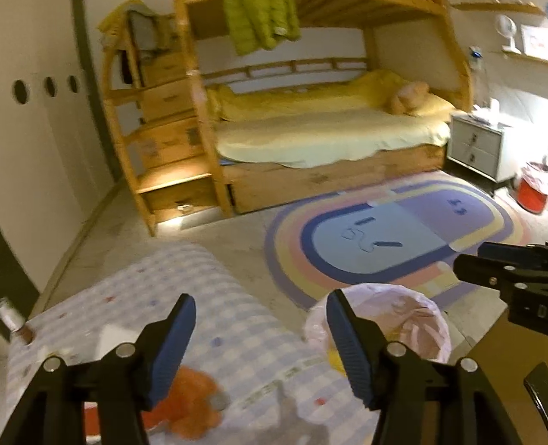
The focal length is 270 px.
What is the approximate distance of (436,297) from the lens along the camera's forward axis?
0.768 meters

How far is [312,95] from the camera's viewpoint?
2.312 metres

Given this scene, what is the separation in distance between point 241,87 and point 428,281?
2344 mm

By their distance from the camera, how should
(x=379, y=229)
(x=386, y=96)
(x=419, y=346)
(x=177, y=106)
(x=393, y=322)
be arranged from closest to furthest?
(x=419, y=346)
(x=393, y=322)
(x=379, y=229)
(x=177, y=106)
(x=386, y=96)

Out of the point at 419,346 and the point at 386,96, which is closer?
the point at 419,346

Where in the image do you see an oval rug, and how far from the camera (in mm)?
[391, 236], 1091 mm

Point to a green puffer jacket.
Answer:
(259, 4)

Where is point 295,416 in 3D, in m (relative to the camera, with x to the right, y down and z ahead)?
(0.023, 0.183, 0.202)

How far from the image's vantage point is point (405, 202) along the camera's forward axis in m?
1.315

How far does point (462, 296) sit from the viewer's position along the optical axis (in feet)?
2.435

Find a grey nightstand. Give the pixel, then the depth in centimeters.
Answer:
(477, 150), 125.6 centimeters

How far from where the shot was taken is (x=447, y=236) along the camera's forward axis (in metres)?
1.026

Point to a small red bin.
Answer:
[535, 196]

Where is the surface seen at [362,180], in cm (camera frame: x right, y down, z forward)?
(52.5, -24.7, 149.5)

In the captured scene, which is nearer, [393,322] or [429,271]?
[393,322]

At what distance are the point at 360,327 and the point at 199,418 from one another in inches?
8.39

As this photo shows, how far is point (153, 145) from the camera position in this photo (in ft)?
4.831

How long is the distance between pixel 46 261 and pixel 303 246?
4.537ft

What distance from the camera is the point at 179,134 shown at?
58.49 inches

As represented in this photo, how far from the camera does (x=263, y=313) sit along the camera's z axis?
347 millimetres

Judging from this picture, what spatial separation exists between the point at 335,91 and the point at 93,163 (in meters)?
2.319

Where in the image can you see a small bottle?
[10, 320]
